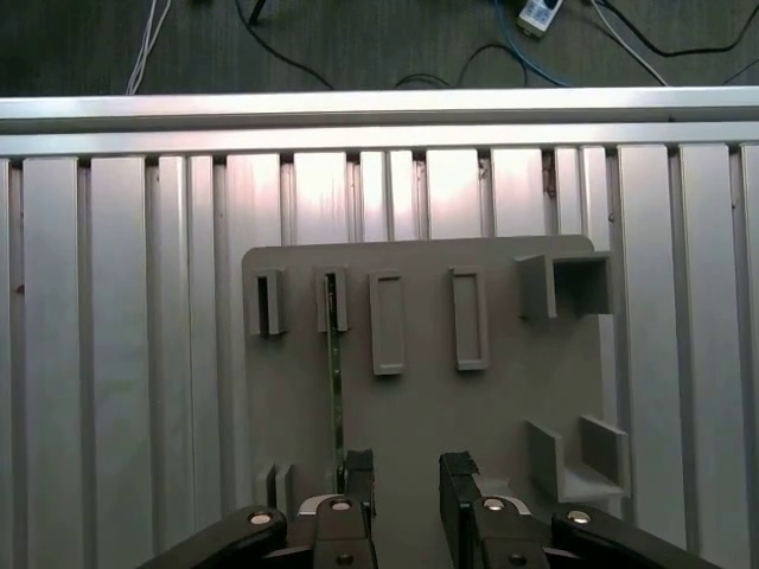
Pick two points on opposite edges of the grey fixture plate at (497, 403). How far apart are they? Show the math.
Actual span ≈ 20.4 cm
Edge pixels: (252, 411), (600, 397)
Apparent span = √((600 − 252)² + (411 − 397)²) = 348 px
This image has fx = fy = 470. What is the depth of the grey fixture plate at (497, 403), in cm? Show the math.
Distance = focal length × actual span ÷ apparent span = 470 × 20.4 ÷ 348 = 27.6 cm
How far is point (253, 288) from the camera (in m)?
0.25
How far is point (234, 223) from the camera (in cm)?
27.9
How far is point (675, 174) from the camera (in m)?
0.29
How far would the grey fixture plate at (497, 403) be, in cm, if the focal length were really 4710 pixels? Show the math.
Distance = focal length × actual span ÷ apparent span = 4710 × 20.4 ÷ 348 = 276.1 cm
